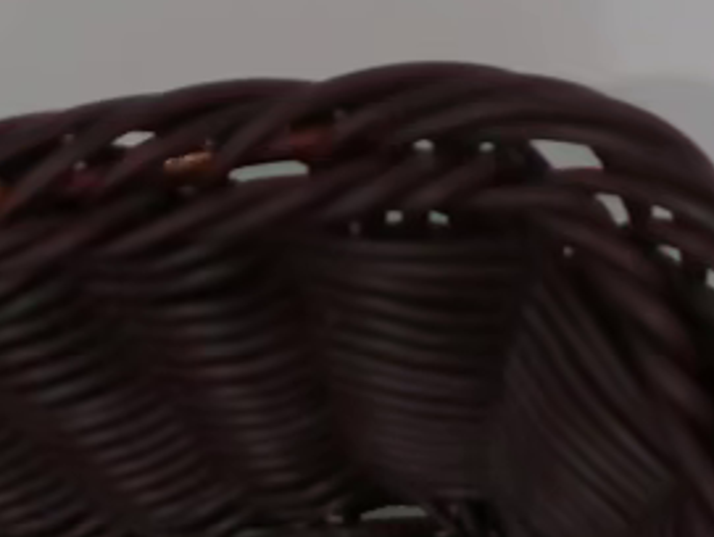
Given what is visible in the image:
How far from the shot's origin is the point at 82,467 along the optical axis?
26.3 cm

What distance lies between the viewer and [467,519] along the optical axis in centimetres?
27.6

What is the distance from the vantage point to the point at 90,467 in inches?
10.36

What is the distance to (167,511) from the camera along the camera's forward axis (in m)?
0.275

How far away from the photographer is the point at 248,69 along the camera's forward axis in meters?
0.303

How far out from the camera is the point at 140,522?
27.7 centimetres

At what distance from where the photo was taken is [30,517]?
0.274 m

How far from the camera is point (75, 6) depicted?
0.309m

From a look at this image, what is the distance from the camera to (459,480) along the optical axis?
27.1 cm
